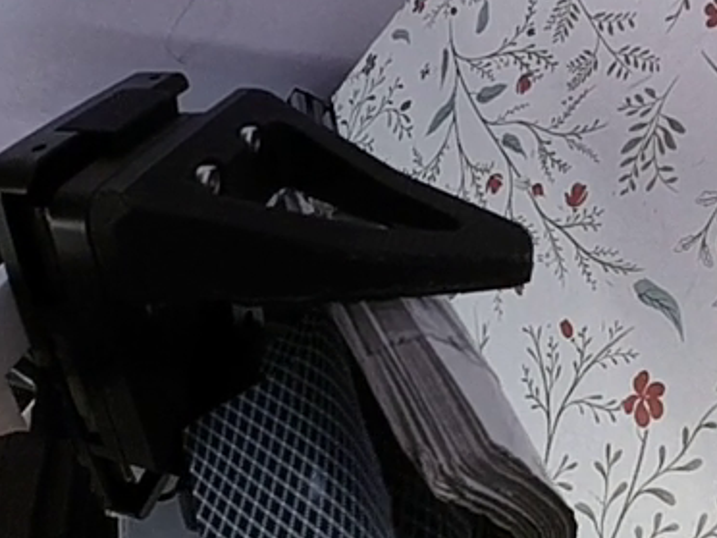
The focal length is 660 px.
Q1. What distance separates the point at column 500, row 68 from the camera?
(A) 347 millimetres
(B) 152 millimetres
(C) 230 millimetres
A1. A

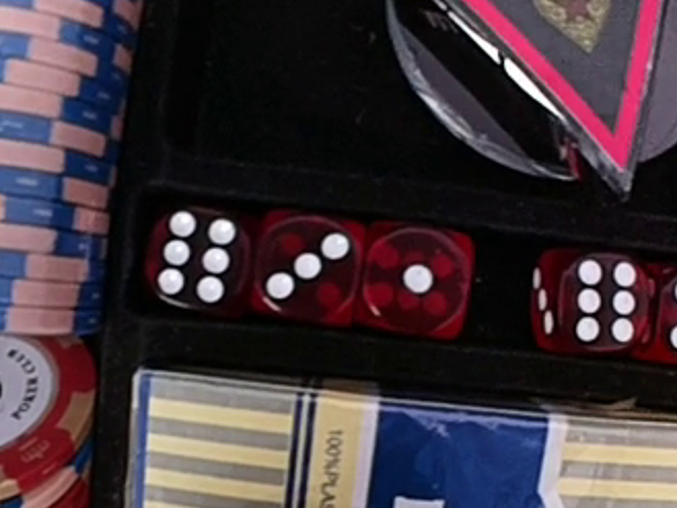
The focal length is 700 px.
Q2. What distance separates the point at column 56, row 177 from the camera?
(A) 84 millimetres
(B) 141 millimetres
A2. A

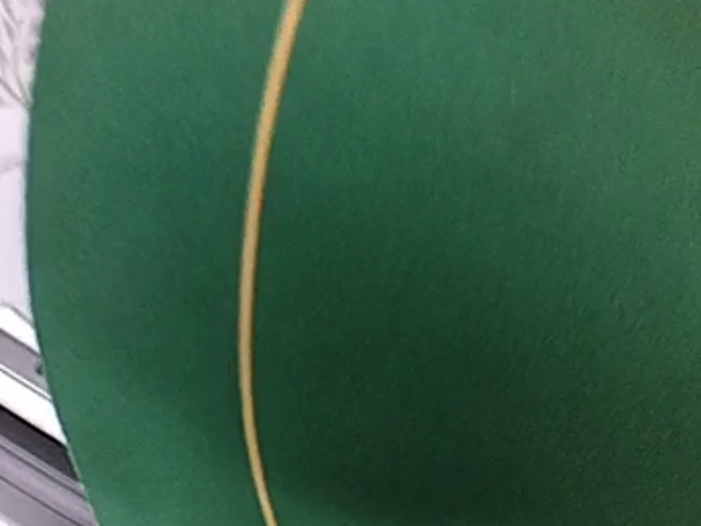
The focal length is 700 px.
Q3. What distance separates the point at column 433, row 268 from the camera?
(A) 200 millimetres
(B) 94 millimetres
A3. B

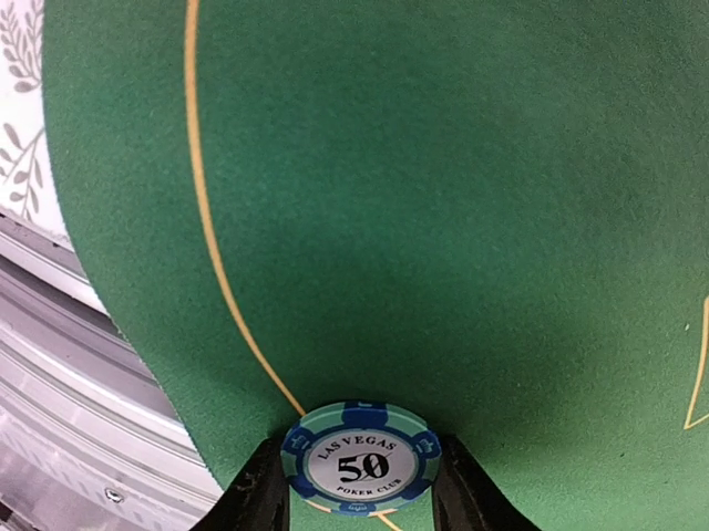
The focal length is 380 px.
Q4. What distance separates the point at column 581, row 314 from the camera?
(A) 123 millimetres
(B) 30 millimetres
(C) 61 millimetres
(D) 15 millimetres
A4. C

